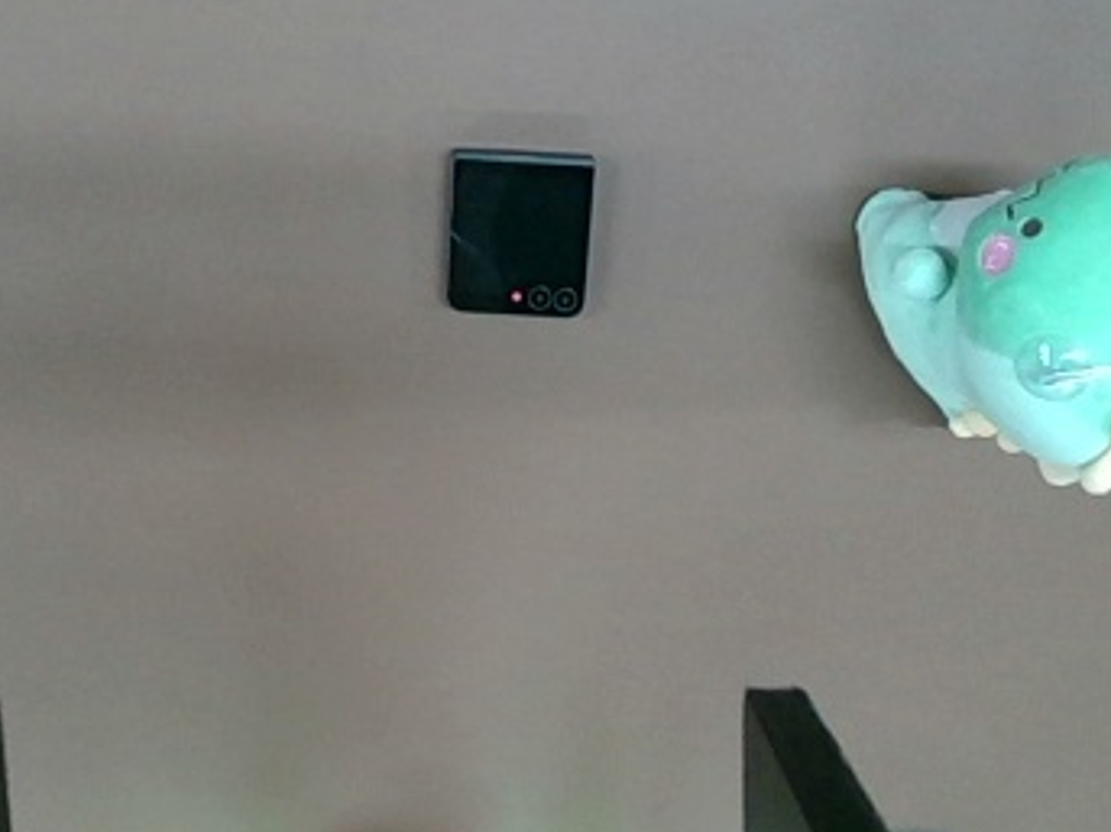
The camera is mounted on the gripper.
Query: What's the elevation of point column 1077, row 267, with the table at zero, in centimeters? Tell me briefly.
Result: Relative to the table, the height of point column 1077, row 267 is 16.7 cm.
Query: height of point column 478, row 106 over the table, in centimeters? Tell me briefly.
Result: Relative to the table, the height of point column 478, row 106 is 0.0 cm.
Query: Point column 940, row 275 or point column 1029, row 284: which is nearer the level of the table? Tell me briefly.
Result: The one that's lower is point column 940, row 275.
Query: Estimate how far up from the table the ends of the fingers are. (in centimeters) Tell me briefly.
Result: The fingertips are 49.1 cm off the table.
